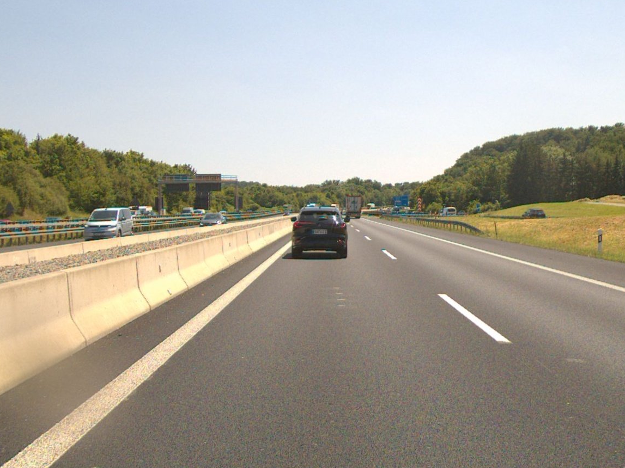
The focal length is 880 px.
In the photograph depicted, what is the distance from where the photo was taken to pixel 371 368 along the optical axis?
28.4 feet

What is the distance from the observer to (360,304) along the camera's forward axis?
568 inches

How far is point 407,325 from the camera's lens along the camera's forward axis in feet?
38.7

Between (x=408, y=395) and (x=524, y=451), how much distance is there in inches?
72.8

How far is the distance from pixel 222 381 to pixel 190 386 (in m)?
0.32

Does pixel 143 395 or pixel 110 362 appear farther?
pixel 110 362

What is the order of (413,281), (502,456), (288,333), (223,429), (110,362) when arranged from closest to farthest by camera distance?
(502,456), (223,429), (110,362), (288,333), (413,281)

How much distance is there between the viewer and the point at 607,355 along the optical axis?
9443mm

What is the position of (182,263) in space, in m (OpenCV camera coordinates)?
(-2.53, 0.54, 17.33)

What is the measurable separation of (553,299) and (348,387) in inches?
334

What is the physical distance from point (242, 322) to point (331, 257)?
51.6ft

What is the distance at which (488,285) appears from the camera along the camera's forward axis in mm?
18024

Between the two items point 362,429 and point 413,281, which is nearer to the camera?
point 362,429

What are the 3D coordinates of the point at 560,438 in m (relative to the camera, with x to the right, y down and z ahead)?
(1.70, 1.33, 5.97)

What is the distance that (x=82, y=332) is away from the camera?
32.4ft

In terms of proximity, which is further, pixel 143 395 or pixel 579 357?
pixel 579 357

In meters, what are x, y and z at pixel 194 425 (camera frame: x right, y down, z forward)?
(-0.84, 1.32, 6.44)

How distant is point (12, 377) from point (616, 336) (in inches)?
272

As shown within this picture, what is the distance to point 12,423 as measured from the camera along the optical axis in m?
6.42

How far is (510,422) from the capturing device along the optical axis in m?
6.45

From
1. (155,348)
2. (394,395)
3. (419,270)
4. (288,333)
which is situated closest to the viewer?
(394,395)

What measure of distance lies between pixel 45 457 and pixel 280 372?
10.5ft

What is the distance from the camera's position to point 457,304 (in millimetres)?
14372
